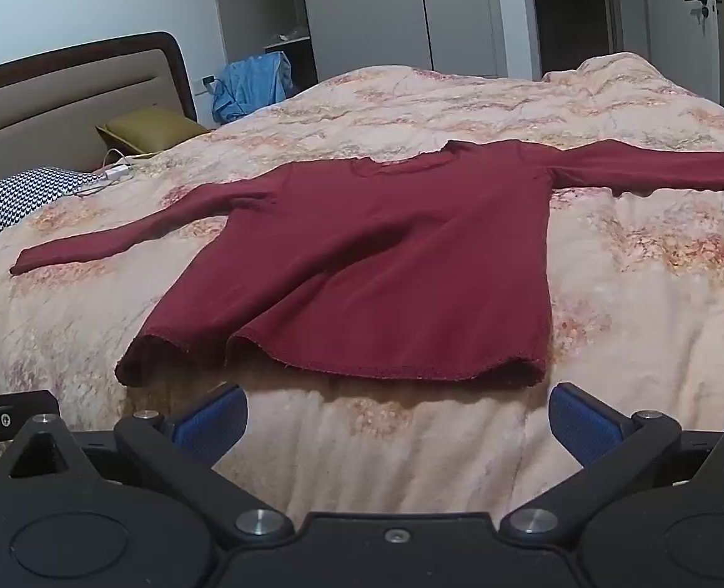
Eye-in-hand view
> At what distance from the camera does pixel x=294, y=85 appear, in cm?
314.3
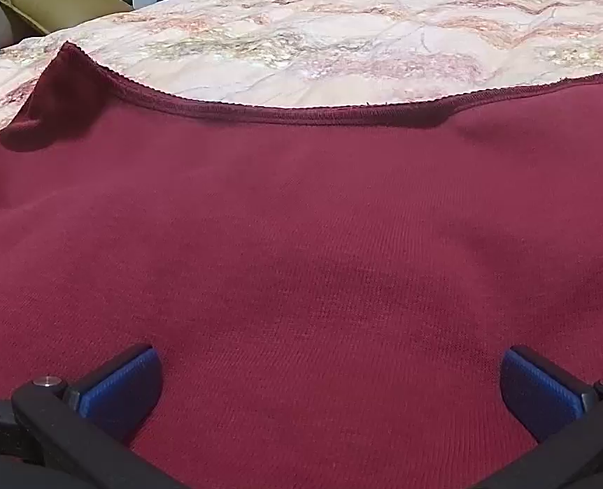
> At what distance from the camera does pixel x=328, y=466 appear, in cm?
11.6
